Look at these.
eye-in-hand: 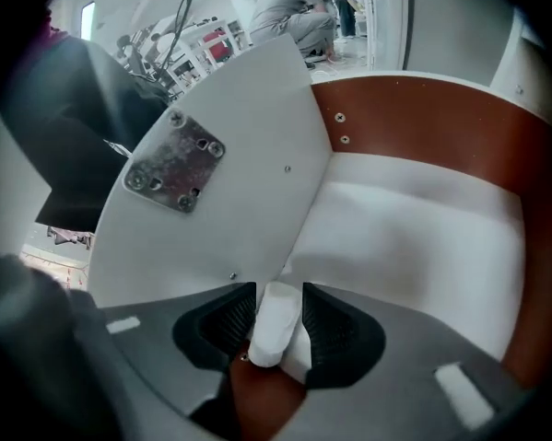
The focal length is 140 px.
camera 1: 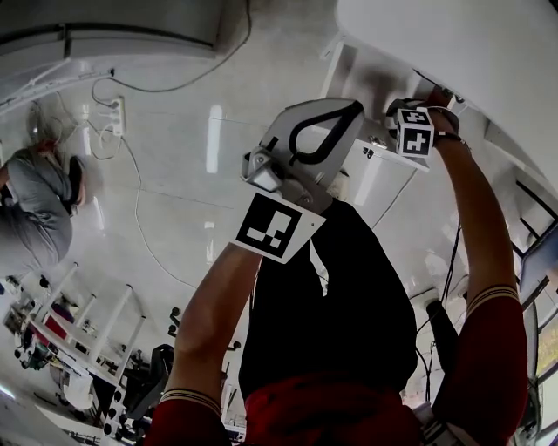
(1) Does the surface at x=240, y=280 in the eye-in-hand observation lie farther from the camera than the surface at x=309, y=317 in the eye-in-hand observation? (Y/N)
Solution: Y
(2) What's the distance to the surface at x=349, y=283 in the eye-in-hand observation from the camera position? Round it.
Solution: Its depth is about 13 cm.
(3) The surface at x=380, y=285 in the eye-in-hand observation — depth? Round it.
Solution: 11 cm from the camera.
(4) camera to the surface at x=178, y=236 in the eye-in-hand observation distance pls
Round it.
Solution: That's 8 cm.
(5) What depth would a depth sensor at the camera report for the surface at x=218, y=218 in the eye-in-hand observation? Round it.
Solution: Depth: 10 cm.
